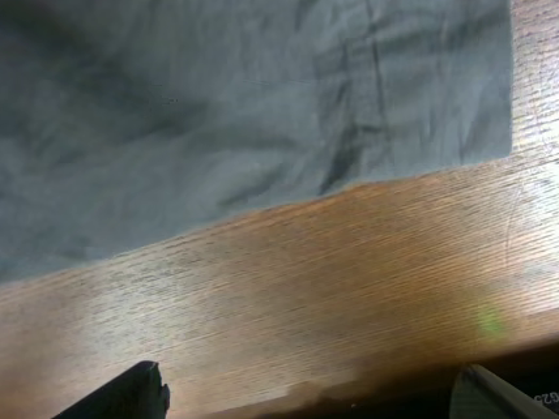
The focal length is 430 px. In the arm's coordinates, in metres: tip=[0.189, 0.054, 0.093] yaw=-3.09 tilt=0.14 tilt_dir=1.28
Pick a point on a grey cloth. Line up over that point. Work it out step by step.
Grey cloth: pixel (111, 119)
Spot straight below the gripper: (320, 180)
Error right in the image ~ -0.087 m
Error up in the image ~ 0.026 m
Image right, in the arm's axes = (cos(yaw), sin(yaw)) = (cos(-3.09), sin(-3.09)) = (-0.999, -0.052)
Image up, in the arm's axes = (-sin(yaw), cos(yaw)) = (0.052, -0.999)
Move = error right * image right + error up * image up = -0.087 * (-0.999, -0.052) + 0.026 * (0.052, -0.999) = (0.088, -0.021) m
Goal = tip + move = (0.189, 0.054) + (0.088, -0.021) = (0.277, 0.033) m
Distance to move = sqrt(0.088**2 + (-0.021)**2) = 0.090 m
Already lined up (within 0.02 m)? 0.090 >= 0.02, so no
